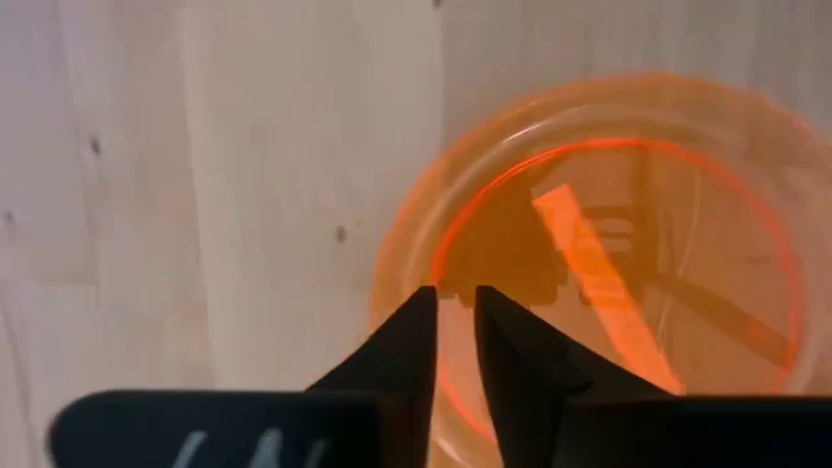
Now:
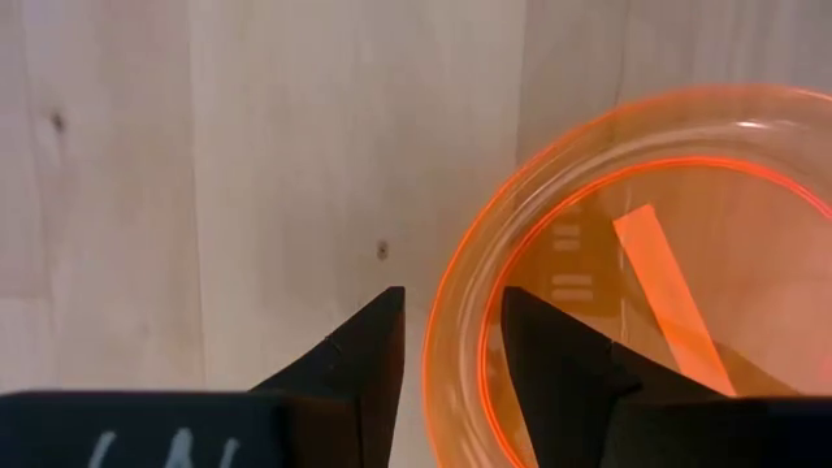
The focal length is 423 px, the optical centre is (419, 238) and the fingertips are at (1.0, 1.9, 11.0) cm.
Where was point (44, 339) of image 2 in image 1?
[89, 319]
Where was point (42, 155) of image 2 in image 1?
[85, 171]
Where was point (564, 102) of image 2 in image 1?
[481, 97]
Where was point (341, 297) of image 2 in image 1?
[312, 275]
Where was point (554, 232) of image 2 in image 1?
[479, 211]
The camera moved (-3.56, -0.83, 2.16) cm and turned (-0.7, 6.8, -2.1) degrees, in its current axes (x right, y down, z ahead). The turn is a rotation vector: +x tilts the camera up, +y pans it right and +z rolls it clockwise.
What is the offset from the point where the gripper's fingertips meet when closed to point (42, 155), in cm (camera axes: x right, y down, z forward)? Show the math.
Match in image 1: (85, 171)
Lens distortion: small
Corrected for the turn = (85, 171) rotated by (0.7, -6.8, 2.1) degrees = (-3, 143)
Disparity in x = -3 - 42 = -45 px
Pixels from centre = -3 - 419 = -422 px
Depth = (focal length * move right - pixels from centre * move ahead) / disparity = (423 * (-3.56) - (-422) * 2.16) / (-45) = (-1505.88 - (-911.52)) / (-45) = -594.36 / (-45) = 13.2 cm
Right of the camera = (x - centre x) * depth / focal length = (42 - 419) * 13.2 / 423 = -11.8 cm
Down from the camera = (y - centre y) * depth / focal length = (155 - 238) * 13.2 / 423 = -2.6 cm
From the fingertips = (right, down, depth) - fingertips = (-11.8, -2.6, 13.2) - (1.0, 1.9, 11.0) = (-12.8, -4.5, 2.2) cm
Between the fingers? no
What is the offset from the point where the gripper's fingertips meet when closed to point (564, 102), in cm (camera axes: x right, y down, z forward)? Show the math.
Match in image 1: (481, 97)
Lens distortion: small
Corrected for the turn = (481, 97) rotated by (0.7, -6.8, 2.1) degrees = (436, 94)
Disparity in x = 436 - 564 = -128 px
Pixels from centre = 436 - 419 = 17 px
Depth = (focal length * move right - pixels from centre * move ahead) / disparity = (423 * (-3.56) - 17 * 2.16) / (-128) = (-1505.88 - 36.72) / (-128) = -1542.6 / (-128) = 12.1 cm
Right of the camera = (x - centre x) * depth / focal length = (564 - 419) * 12.1 / 423 = 4.1 cm
Down from the camera = (y - centre y) * depth / focal length = (102 - 238) * 12.1 / 423 = -3.9 cm
From the fingertips = (right, down, depth) - fingertips = (4.1, -3.9, 12.1) - (1.0, 1.9, 11.0) = (3.1, -5.8, 1.1) cm
Between the fingers? no
